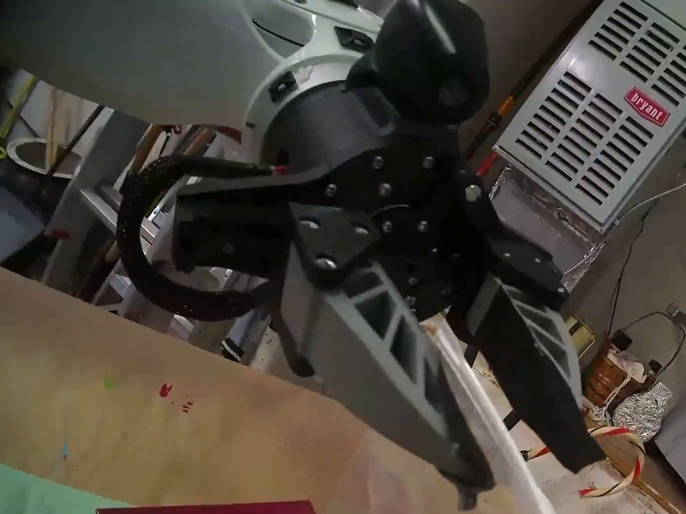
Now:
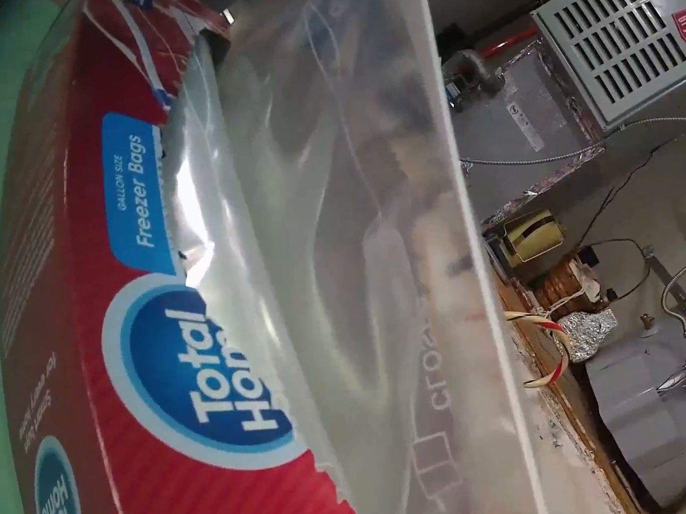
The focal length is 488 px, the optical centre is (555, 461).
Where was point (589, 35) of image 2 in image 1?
[555, 149]
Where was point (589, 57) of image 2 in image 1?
[563, 170]
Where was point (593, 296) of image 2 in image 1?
[640, 377]
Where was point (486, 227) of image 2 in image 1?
hidden
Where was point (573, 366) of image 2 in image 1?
[647, 451]
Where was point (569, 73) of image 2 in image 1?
[549, 191]
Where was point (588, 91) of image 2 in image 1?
[574, 202]
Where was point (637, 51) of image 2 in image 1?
[605, 146]
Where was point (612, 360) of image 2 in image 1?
[679, 430]
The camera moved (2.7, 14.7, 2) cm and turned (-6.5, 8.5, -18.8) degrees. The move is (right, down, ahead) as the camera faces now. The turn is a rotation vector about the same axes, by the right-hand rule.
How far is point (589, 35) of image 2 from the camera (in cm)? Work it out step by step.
In image 1: (555, 149)
Lens distortion: too large to triangulate
Estimated depth: about 104.2 cm
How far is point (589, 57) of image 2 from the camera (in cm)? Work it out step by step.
In image 1: (563, 170)
Lens distortion: too large to triangulate
Estimated depth: about 106.7 cm
